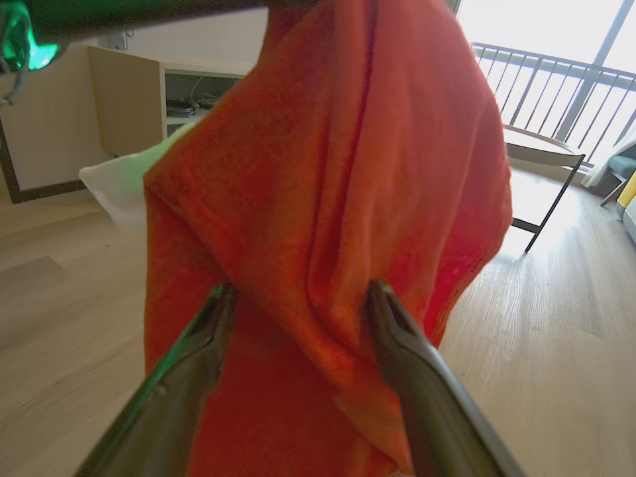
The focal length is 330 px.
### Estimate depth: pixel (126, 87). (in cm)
107.8

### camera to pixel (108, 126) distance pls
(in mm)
1199

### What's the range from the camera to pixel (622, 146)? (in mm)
2650

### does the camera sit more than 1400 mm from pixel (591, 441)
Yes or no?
No.

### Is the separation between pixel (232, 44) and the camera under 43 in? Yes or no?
No.

